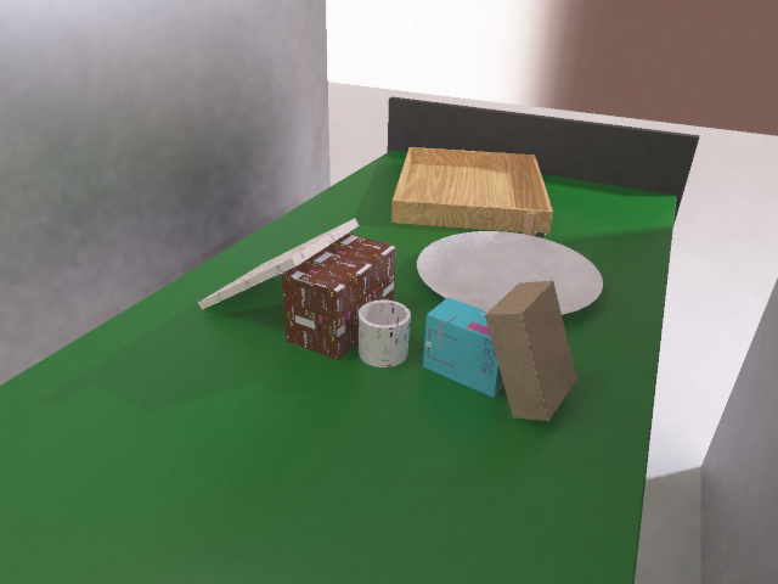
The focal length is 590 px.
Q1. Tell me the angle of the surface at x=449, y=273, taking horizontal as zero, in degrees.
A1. 17°

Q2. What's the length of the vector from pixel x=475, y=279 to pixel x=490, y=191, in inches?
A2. 14.2 inches

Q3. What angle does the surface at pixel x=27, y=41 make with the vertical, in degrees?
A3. 0°

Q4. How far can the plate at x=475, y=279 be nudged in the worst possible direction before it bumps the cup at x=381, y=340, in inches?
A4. 3.7 inches

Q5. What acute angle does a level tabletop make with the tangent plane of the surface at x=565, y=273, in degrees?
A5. 17°

